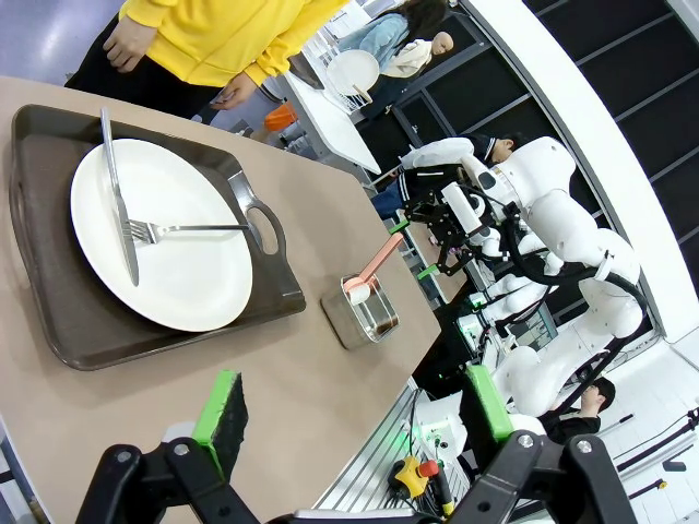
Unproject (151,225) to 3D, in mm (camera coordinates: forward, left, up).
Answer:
(403, 219, 47)

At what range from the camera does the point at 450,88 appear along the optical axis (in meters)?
4.05

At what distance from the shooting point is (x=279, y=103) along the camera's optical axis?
10.814 feet

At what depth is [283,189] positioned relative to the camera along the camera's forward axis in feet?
2.54

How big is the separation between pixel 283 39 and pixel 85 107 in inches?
24.08

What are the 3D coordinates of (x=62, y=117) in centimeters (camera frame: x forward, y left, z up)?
(34.0, 32.0, 16.8)

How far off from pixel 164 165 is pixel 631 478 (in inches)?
125.67

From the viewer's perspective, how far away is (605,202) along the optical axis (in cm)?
350.8

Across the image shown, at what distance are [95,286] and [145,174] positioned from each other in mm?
172

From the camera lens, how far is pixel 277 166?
0.80 metres

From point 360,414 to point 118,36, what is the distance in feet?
2.62

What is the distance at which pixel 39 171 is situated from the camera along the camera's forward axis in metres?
0.31

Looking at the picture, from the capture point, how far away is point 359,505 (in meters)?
0.69

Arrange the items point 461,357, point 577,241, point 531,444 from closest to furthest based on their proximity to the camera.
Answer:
point 531,444 < point 577,241 < point 461,357

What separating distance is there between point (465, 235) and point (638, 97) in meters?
4.12

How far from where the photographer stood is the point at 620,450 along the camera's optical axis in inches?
93.58

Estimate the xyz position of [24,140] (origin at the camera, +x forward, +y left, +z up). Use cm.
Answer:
(29.8, 33.7, 13.3)

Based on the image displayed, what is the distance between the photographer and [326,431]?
0.50 meters

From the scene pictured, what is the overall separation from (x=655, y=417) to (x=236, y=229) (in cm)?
354.7

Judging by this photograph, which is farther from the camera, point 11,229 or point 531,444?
point 11,229

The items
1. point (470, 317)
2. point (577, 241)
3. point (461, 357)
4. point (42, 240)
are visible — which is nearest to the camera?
point (42, 240)

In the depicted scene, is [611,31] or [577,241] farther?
[611,31]

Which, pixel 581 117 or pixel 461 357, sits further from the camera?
pixel 581 117
